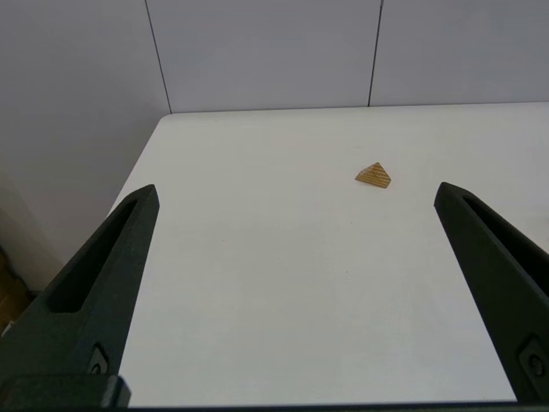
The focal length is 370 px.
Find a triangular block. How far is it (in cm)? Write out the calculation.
Location: (373, 175)
Endpoints: (363, 170), (390, 178)
Span in the image = √((390 - 363)² + (178 - 170)²) = 28 px
True span ≈ 4.2 cm
Distance from the camera = focal length × true span / span in the image = 370 × 4.2 / 28 = 55.5 cm
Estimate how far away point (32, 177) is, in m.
0.829
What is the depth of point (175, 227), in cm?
47.6
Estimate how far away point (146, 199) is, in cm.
11.2
